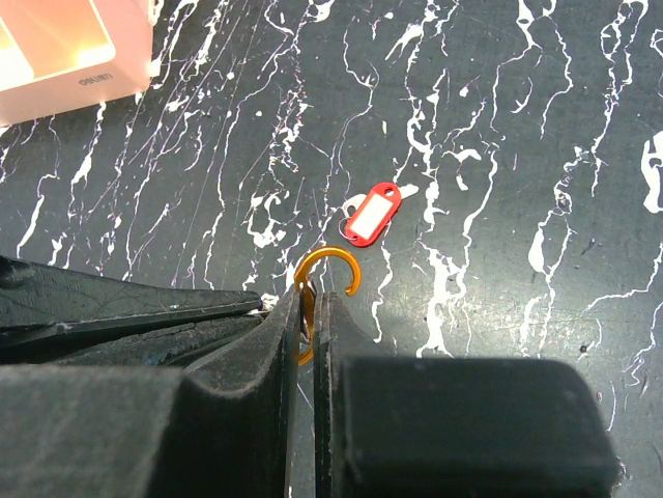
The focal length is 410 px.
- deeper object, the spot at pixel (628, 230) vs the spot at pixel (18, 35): the spot at pixel (18, 35)
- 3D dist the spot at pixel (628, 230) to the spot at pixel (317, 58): 247 millimetres
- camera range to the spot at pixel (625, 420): 217 millimetres
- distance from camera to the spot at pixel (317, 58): 320 millimetres
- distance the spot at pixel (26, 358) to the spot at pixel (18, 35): 364 millimetres
